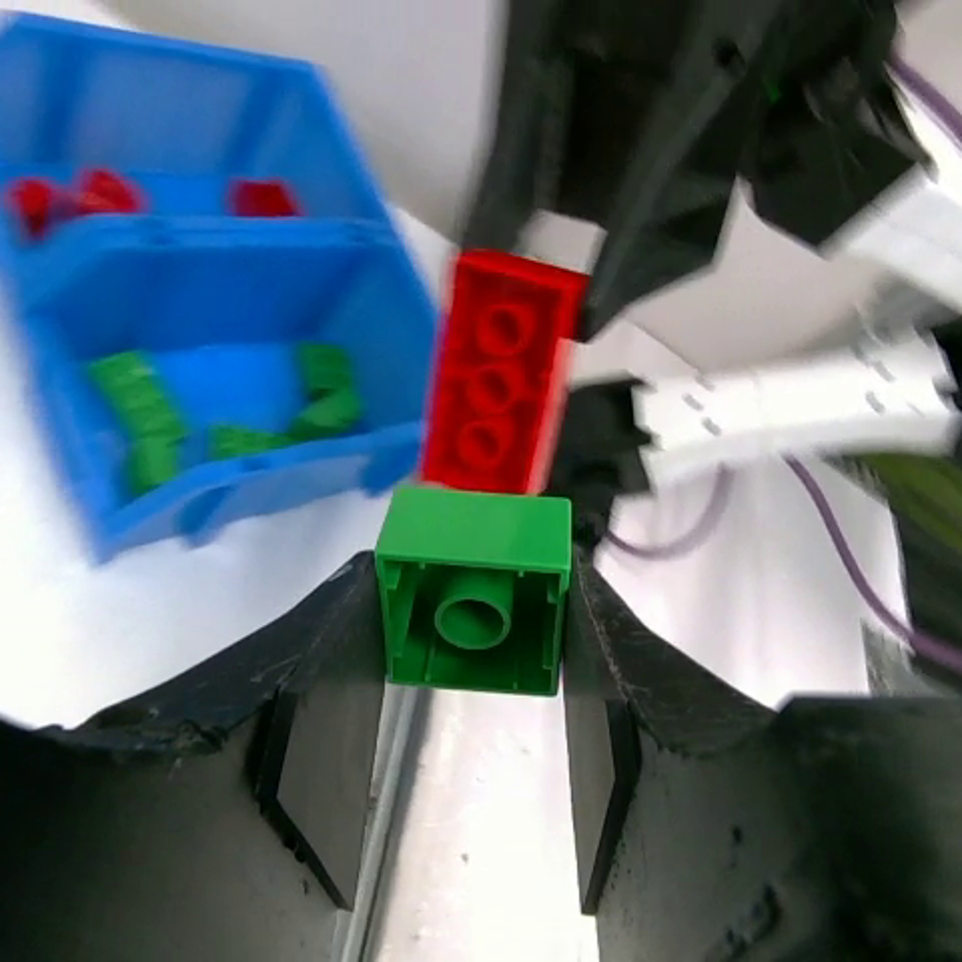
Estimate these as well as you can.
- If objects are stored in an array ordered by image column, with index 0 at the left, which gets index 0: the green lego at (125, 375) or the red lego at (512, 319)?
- The green lego.
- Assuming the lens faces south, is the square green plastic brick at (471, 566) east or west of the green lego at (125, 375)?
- West.
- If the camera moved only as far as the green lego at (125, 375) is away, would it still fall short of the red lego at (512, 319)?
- No.
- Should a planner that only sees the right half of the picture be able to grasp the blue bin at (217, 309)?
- No.
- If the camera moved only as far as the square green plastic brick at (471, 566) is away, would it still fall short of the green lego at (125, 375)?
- Yes.
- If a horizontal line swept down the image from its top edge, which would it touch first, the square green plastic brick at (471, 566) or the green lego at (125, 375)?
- The green lego.
